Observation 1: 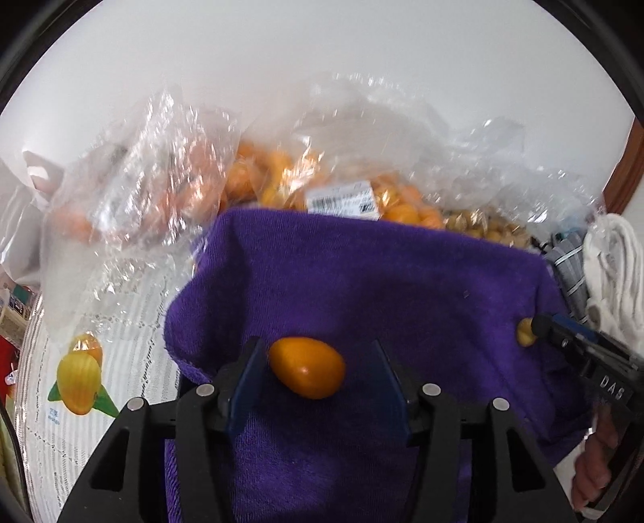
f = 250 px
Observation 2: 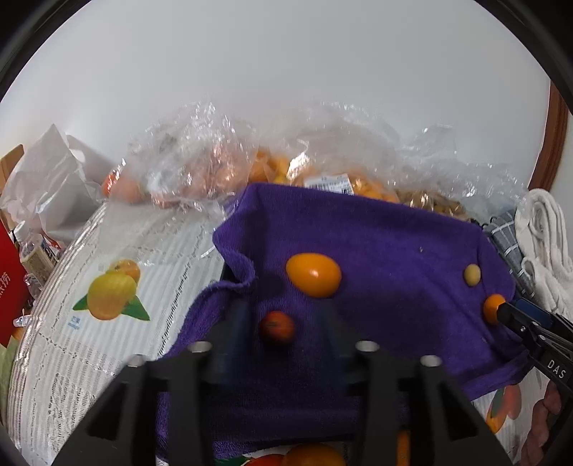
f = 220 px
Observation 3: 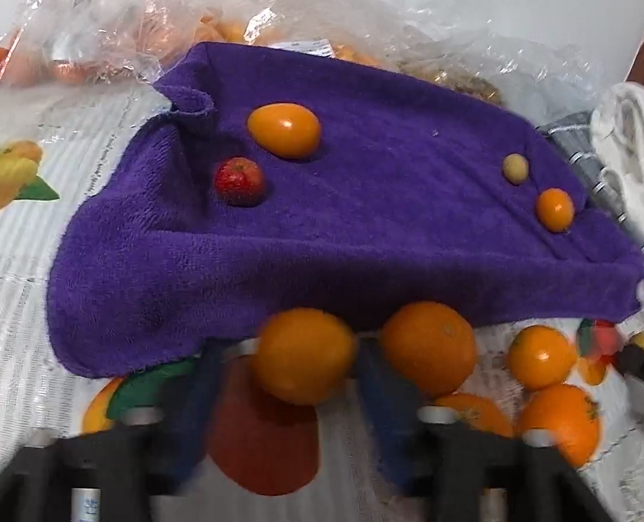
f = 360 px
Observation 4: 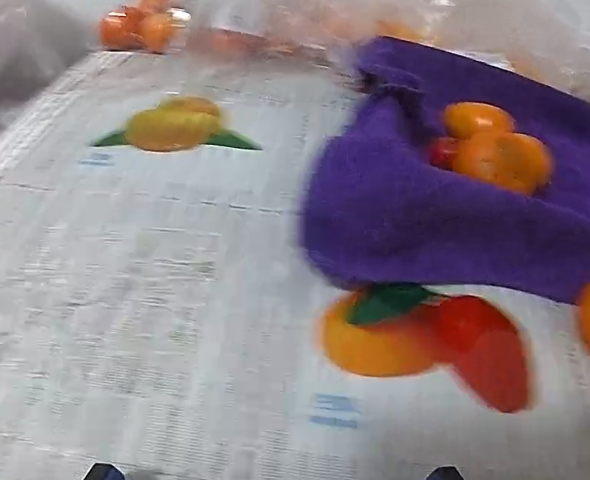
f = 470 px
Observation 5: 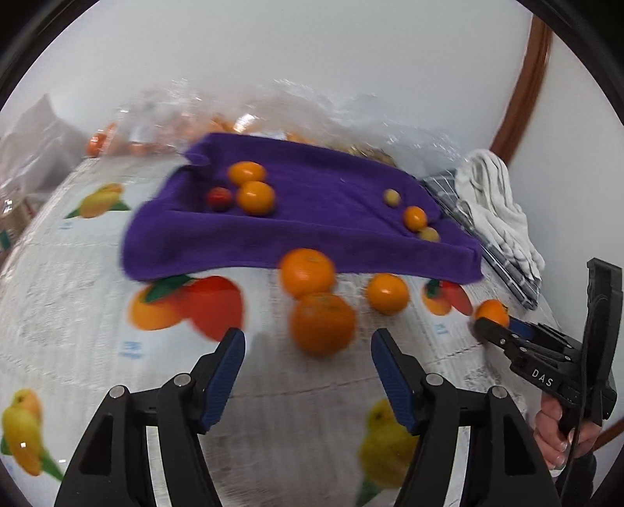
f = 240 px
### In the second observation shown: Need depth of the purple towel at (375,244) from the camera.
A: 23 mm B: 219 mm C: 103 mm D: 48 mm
B: 219 mm

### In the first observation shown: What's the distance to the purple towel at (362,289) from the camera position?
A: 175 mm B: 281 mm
A: 175 mm

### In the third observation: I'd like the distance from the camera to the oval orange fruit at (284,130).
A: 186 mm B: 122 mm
A: 186 mm

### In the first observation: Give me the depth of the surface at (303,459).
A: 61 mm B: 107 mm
B: 107 mm

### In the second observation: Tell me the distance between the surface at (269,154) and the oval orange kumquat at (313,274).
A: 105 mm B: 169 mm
B: 169 mm

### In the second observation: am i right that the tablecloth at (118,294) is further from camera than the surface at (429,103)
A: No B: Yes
A: No

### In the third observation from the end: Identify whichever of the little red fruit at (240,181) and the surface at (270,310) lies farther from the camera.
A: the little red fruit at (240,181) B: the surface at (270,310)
A: the little red fruit at (240,181)

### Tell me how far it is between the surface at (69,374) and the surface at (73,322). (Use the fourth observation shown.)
21 mm.

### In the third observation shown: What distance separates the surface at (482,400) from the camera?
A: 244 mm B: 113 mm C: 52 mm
B: 113 mm

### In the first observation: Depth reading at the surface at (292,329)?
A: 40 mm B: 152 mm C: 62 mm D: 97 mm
B: 152 mm

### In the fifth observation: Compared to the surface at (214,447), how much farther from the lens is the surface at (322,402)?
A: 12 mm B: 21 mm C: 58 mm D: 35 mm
D: 35 mm

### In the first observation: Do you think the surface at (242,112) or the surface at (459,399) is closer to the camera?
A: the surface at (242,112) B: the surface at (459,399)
B: the surface at (459,399)

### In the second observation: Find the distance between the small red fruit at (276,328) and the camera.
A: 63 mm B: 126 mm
B: 126 mm

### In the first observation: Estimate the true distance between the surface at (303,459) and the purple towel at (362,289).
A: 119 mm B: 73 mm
A: 119 mm

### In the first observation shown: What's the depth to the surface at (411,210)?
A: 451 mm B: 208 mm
B: 208 mm

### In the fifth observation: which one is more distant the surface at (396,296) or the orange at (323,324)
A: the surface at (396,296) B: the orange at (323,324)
A: the surface at (396,296)

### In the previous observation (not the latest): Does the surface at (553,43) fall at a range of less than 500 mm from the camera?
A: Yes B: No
A: Yes

